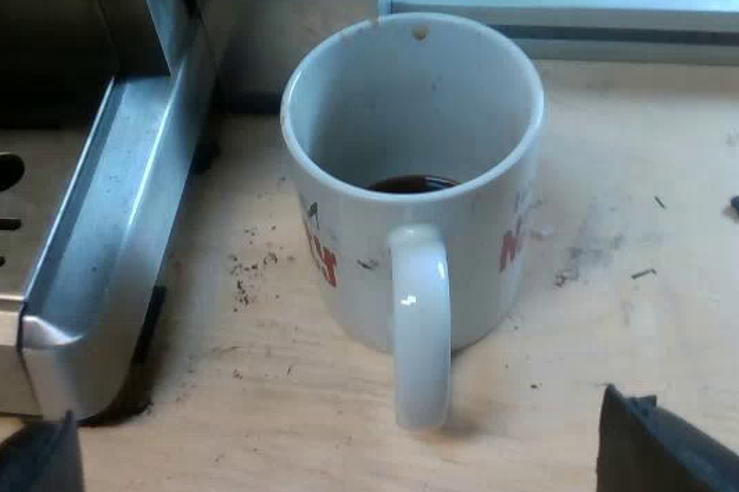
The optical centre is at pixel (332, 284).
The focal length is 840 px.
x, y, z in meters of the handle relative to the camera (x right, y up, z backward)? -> (0.026, 0.003, -0.247)
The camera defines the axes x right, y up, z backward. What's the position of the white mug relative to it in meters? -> (0.035, 0.070, -0.312)
